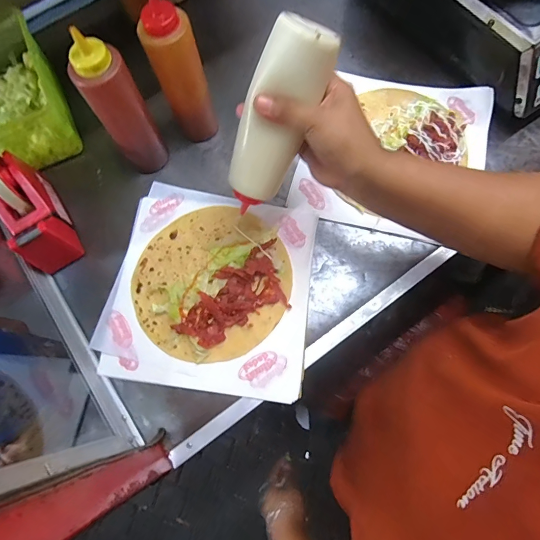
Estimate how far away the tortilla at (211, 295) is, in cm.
47.9
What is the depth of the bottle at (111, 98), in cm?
46.2
